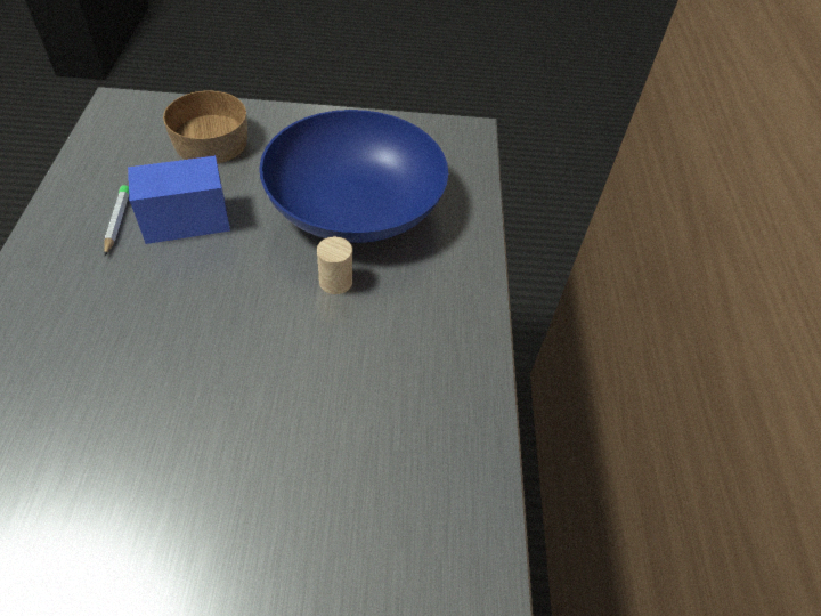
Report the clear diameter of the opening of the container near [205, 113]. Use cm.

8.8 centimetres

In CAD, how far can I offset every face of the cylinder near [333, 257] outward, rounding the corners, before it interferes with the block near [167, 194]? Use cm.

11.4 centimetres

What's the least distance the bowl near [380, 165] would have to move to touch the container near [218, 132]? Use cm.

5.6 centimetres

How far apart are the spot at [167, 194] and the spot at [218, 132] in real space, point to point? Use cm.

17.3 centimetres

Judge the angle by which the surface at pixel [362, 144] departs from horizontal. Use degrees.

42°

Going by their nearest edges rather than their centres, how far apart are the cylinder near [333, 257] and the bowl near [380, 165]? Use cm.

0.3 centimetres

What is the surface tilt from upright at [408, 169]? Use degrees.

53°

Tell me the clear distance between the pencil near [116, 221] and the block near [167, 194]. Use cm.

1.7 centimetres

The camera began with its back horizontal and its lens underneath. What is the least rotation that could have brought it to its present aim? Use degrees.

38°

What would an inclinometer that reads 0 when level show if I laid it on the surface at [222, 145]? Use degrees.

86°

